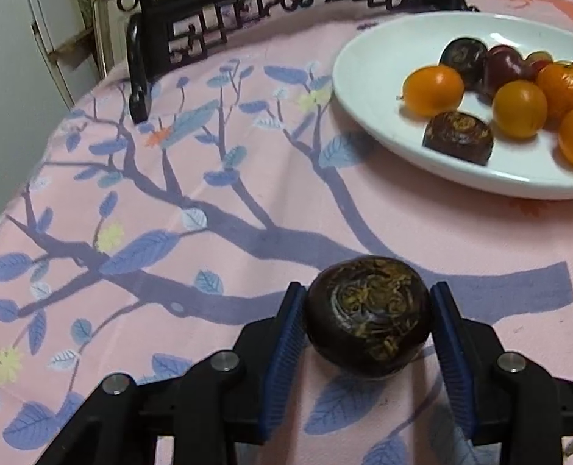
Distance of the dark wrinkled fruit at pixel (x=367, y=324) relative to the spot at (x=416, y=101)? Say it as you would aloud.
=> seven inches
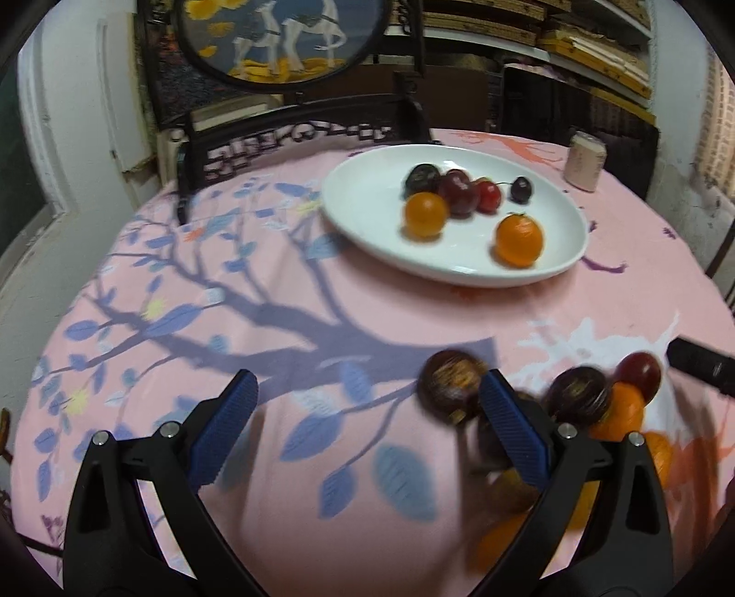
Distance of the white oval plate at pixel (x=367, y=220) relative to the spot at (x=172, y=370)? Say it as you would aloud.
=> eight inches
